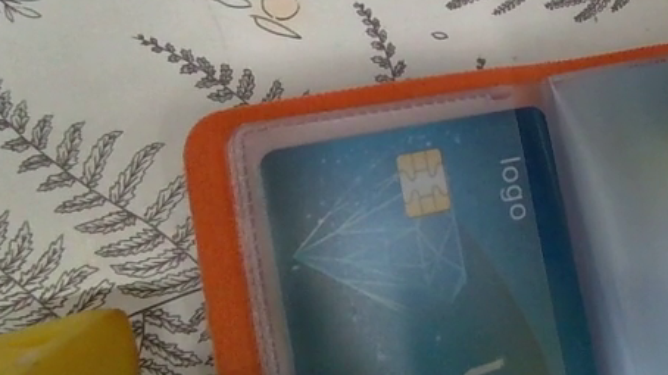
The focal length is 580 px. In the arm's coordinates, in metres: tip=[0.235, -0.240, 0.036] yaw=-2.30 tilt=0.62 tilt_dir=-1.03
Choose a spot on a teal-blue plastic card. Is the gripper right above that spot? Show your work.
Teal-blue plastic card: pixel (418, 328)
Going straight down, the gripper lands at: (412, 325)
Gap right in the picture ≈ 0.001 m
Gap up in the picture ≈ -0.001 m
Picture right, in the arm's axes = (cos(yaw), sin(yaw)) = (cos(-2.30), sin(-2.30)) = (-0.666, -0.746)
Picture up, in the arm's axes = (-sin(yaw), cos(yaw)) = (0.746, -0.666)
Move = gap right * picture right + gap up * picture up = 0.001 * (-0.666, -0.746) + (-0.001) * (0.746, -0.666) = (-0.001, 0.000) m
Target = tip + move = (0.235, -0.240) + (-0.001, 0.000) = (0.234, -0.240) m
Length of the move = sqrt((-0.001)^2 + 0.000^2) = 0.001 m
Lined up (within 0.02 m)? 0.001 < 0.02, so yes
